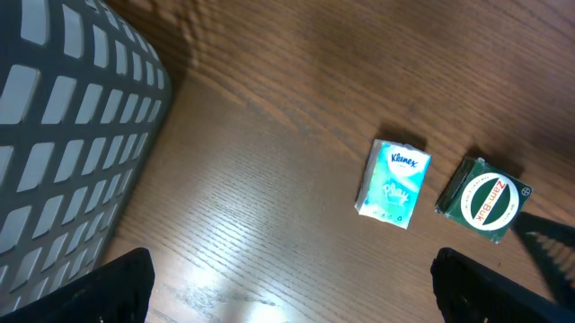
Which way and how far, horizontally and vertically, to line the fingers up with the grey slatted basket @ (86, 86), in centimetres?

10.7 to the left, 4.1 up

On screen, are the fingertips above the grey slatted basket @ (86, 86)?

no

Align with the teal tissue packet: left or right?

right

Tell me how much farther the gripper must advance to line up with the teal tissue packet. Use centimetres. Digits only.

17.5

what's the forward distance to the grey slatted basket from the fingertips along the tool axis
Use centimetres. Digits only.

8.4

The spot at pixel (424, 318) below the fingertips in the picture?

yes

